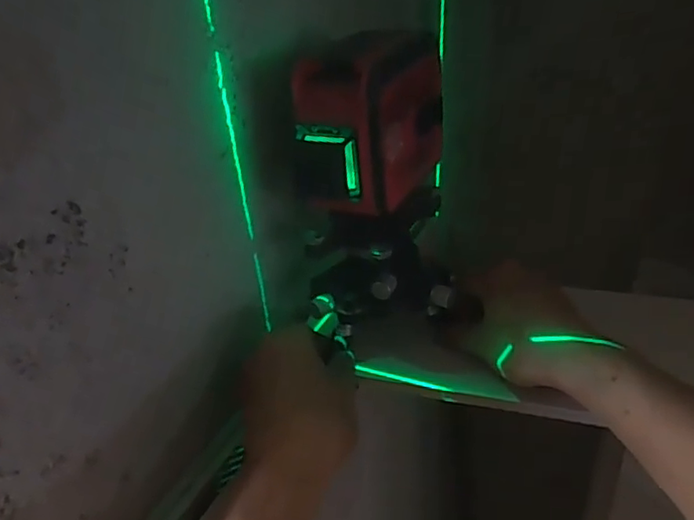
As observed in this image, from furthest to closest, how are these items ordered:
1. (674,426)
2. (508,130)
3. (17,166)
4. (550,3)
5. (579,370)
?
(508,130) > (550,3) > (579,370) > (674,426) > (17,166)

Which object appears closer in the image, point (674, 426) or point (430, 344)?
point (674, 426)

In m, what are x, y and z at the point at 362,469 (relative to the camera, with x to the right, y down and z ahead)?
(0.015, 0.199, 0.566)

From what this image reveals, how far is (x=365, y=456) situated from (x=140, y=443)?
264mm

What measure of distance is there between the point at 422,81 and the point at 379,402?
307mm

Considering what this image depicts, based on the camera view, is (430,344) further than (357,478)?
No

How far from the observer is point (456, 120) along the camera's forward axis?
0.66 m

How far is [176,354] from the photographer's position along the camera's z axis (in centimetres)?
37.3

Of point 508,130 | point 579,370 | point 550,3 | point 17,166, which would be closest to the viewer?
point 17,166

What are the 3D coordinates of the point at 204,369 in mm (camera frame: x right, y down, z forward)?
(-97, 74, 406)

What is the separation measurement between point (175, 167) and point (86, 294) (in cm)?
8.9

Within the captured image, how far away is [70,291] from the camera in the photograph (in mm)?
295

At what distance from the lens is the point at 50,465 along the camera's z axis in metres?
0.30

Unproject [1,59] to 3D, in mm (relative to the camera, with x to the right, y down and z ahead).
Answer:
(-142, -83, 246)

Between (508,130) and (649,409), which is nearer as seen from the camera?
(649,409)

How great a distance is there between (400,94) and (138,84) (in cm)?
15.9

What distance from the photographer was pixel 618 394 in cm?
32.3

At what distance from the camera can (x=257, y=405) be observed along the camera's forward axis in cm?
36.1

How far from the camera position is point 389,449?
0.61 meters

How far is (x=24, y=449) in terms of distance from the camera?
11.37 inches

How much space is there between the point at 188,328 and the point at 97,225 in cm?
10.1

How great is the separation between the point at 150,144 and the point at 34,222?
0.263 ft

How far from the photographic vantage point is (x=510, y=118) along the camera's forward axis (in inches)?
24.24
